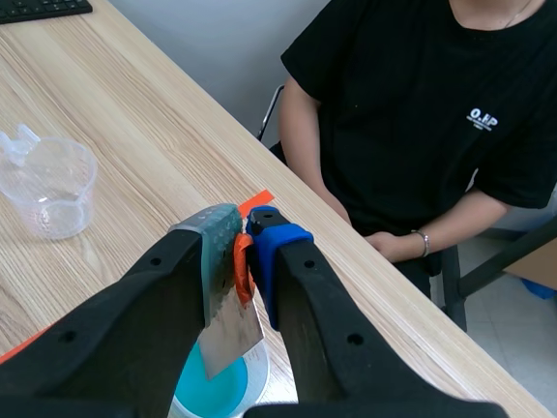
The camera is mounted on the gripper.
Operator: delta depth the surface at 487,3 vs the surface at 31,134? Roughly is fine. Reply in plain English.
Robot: Compared with the surface at 31,134, the surface at 487,3 is farther from the lens by 6 in.
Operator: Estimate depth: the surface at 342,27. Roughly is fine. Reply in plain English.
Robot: The surface at 342,27 sits 27 in from the camera.
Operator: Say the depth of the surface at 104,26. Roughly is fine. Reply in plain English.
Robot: The distance from the camera to the surface at 104,26 is 27 in.
